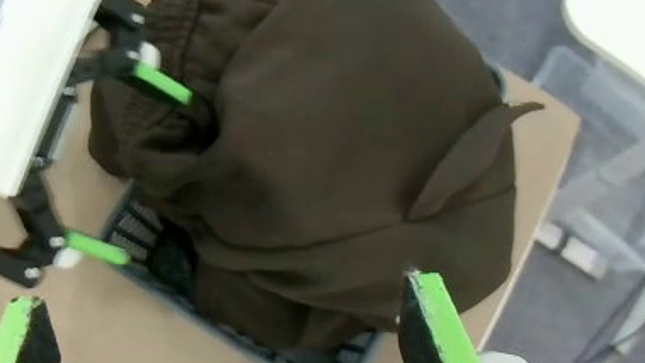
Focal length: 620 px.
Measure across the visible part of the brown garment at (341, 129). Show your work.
Physical size ~ 23.2 cm
Opposite edges: (191, 232), (469, 42)
Size in the image = sqrt((469 - 191)**2 + (232 - 42)**2) = 337 px
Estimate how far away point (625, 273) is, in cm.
141.1
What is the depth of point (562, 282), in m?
1.417
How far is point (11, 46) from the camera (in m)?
0.168
